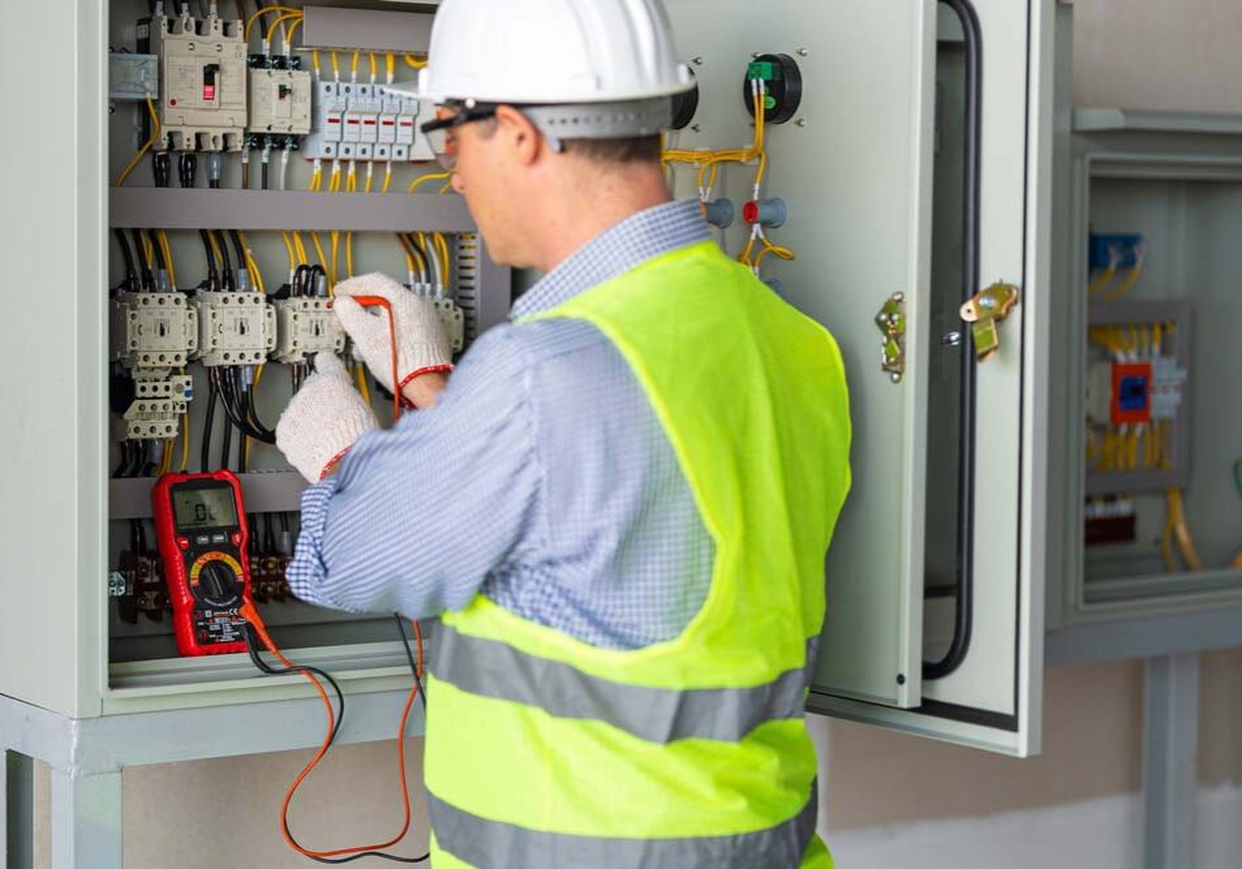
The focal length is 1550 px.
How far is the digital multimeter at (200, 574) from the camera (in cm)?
195.4
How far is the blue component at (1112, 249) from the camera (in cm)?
306.1
